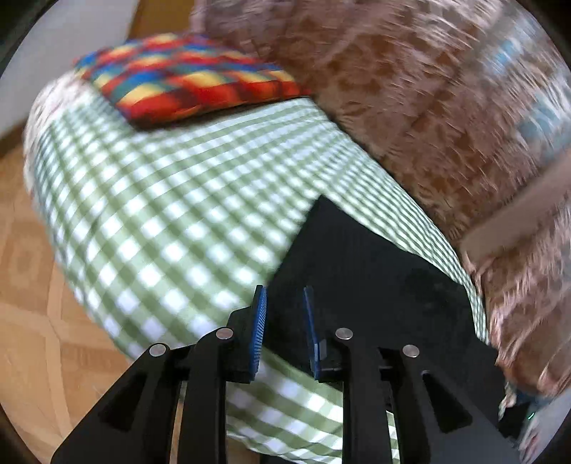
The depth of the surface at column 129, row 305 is 4.7 in.
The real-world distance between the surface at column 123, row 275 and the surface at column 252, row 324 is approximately 4.4 in.
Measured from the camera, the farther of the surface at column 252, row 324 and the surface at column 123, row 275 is the surface at column 123, row 275.
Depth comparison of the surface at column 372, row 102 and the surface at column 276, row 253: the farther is the surface at column 372, row 102.
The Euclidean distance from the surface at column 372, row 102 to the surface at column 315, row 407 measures 21.6 in.
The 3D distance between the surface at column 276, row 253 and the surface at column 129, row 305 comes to 5.4 in.
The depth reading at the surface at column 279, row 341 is 6.0 in.
